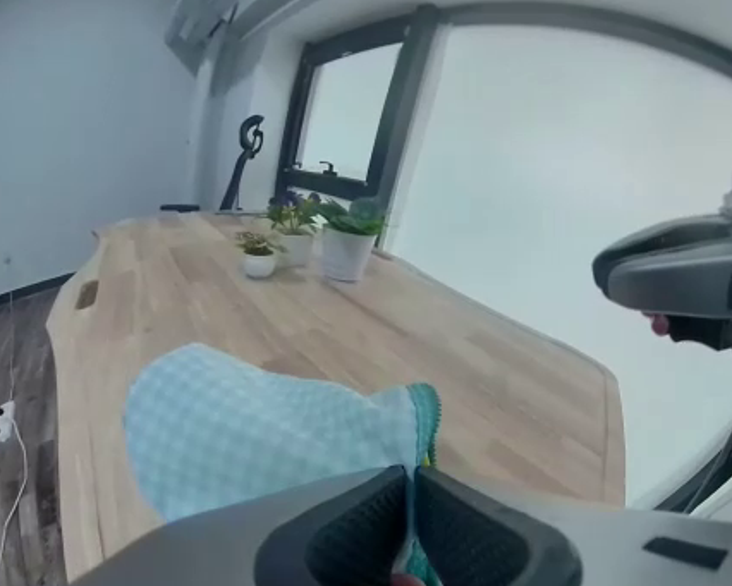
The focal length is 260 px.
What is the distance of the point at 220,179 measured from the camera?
1.814m

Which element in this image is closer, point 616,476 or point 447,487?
point 447,487

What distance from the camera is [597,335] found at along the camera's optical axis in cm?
65.8

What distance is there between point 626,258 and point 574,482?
0.707ft

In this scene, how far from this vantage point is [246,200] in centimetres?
164.3

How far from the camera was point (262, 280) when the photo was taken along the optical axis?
45.7 centimetres

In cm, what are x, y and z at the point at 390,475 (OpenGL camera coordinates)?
(0.8, -7.1, -8.5)

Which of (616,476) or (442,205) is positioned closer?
(616,476)

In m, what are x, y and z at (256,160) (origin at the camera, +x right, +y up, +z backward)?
(-0.699, 0.853, -1.593)

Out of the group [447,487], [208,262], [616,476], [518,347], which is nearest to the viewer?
[447,487]

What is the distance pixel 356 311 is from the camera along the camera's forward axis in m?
0.409

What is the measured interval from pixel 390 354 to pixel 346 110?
1.509 metres

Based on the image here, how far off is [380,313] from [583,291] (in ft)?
2.433

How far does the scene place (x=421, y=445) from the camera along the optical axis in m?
0.104

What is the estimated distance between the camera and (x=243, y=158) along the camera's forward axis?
1.255 meters

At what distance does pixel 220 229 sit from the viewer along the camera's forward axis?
2.525 ft

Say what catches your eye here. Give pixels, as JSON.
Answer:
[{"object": "pencil pouch", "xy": [263, 432]}]

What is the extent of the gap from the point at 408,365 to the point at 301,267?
343mm
